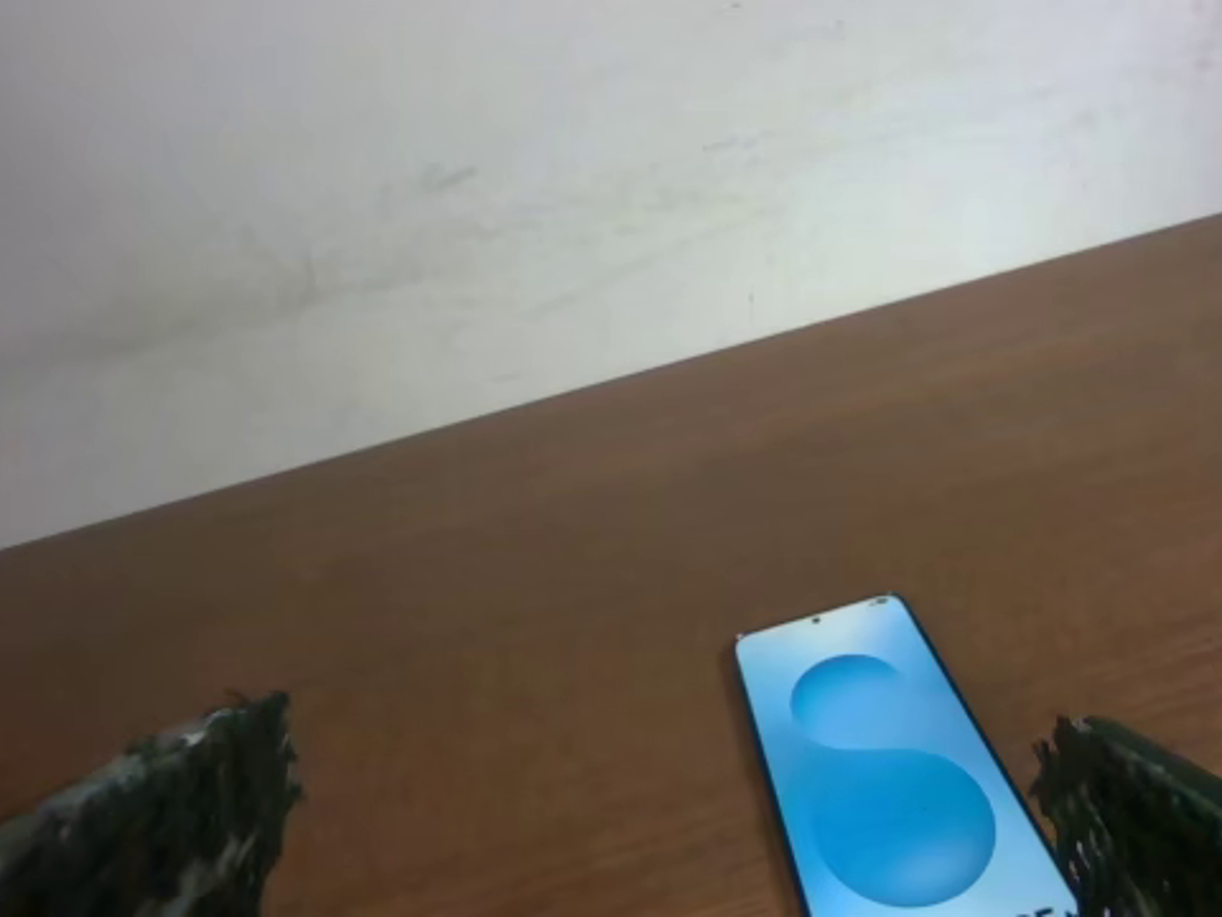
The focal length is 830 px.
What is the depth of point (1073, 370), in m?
0.491
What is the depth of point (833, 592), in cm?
37.3
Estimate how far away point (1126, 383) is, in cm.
46.6
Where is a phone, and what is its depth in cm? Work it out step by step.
Location: (912, 831)
Edge pixels: (776, 811), (992, 750)
Apparent size = sqrt((992 - 776)^2 + (811 - 750)^2) = 224 px
Physical size ≈ 7.6 cm
Depth = focal length * physical size / apparent size = 830 * 7.6 / 224 = 28.2 cm
